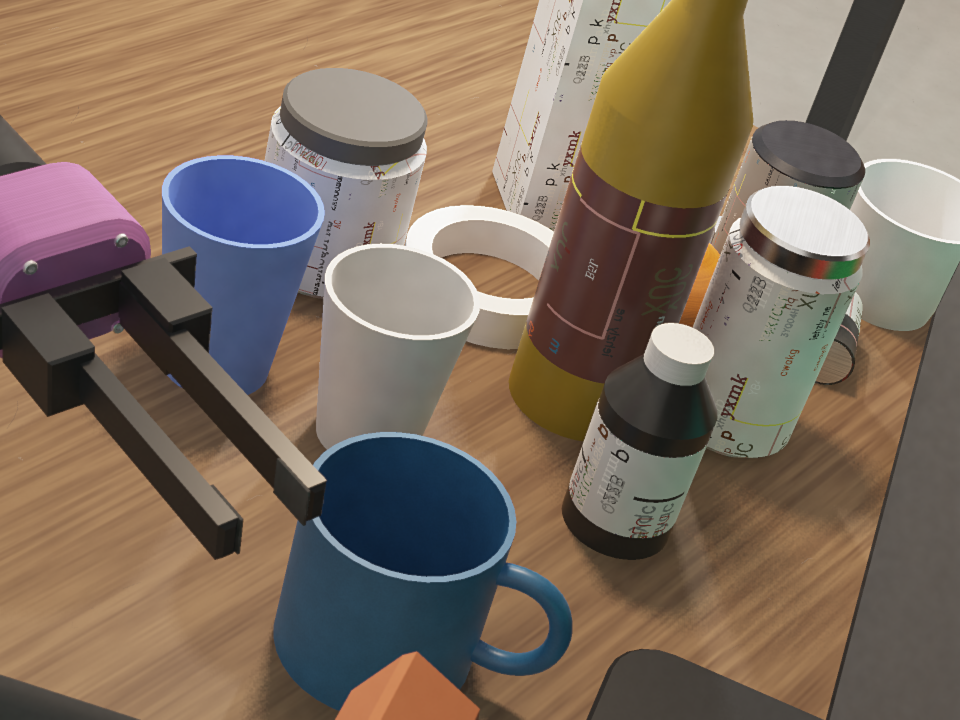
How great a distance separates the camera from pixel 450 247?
100.4cm

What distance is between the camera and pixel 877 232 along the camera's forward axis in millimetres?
1016

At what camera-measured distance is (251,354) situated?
843mm

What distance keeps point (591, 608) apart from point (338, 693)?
0.144 metres

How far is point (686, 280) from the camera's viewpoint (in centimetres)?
85.1

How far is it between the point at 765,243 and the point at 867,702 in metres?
0.349

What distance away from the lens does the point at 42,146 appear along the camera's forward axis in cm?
99.9

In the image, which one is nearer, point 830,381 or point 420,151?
point 420,151

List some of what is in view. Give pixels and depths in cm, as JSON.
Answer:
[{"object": "jar", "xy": [776, 313], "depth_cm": 85.5}, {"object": "cup", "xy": [903, 253], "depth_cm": 101.2}]

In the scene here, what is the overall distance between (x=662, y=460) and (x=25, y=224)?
337 mm

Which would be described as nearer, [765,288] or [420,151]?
[765,288]

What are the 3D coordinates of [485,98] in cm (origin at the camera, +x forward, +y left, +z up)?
(116.8, -0.4, 17.9)

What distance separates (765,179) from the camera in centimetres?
94.1

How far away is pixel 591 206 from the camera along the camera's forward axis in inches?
32.56

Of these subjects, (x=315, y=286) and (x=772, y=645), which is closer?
(x=772, y=645)

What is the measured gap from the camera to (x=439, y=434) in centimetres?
87.7

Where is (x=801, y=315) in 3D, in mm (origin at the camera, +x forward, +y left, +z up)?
(854, -161, 22)

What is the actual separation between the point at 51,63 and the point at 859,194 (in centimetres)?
50.7
